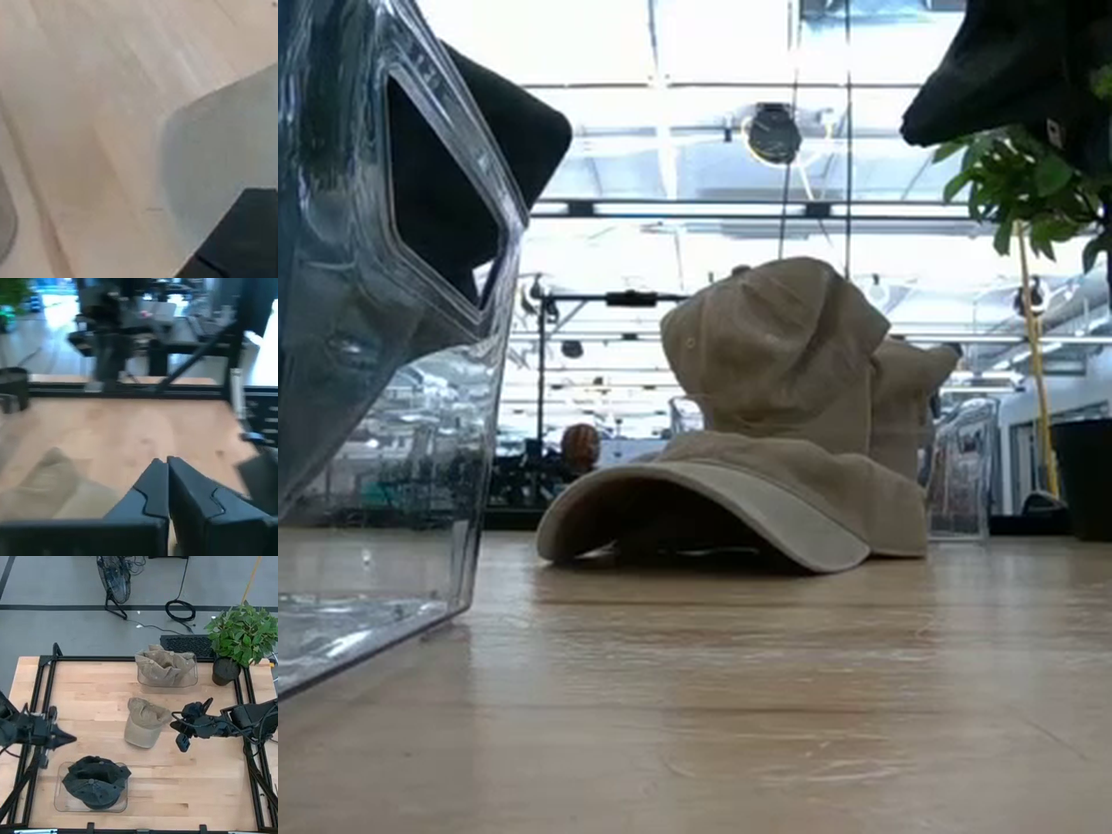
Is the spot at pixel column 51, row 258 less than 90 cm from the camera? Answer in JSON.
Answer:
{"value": true}
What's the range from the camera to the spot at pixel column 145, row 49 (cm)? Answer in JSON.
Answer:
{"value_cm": 41.6}
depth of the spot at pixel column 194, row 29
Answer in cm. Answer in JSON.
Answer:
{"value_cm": 40.9}
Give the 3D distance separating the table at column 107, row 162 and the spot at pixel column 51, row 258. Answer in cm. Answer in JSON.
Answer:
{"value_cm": 6.5}
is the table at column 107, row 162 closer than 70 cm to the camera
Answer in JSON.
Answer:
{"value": true}
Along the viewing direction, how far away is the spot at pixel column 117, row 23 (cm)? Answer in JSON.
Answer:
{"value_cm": 43.9}
